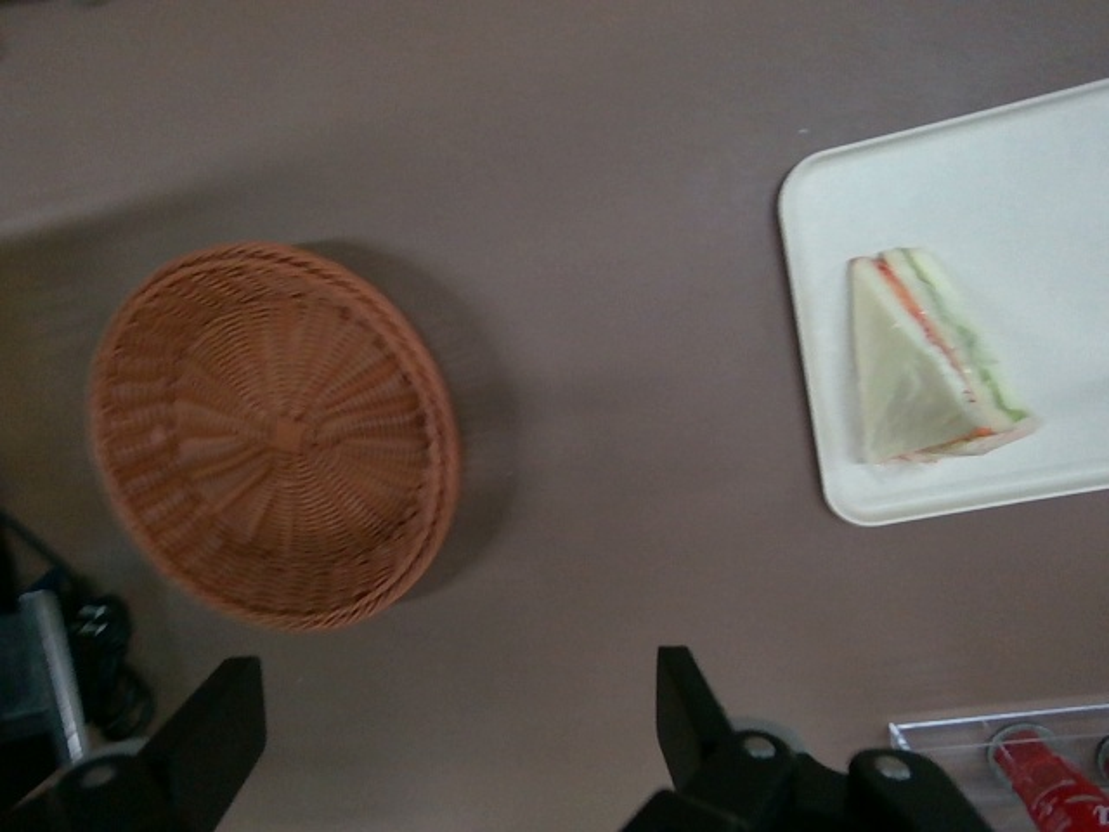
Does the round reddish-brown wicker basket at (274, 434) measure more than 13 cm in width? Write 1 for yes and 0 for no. 1
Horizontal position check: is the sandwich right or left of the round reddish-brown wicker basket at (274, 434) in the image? right
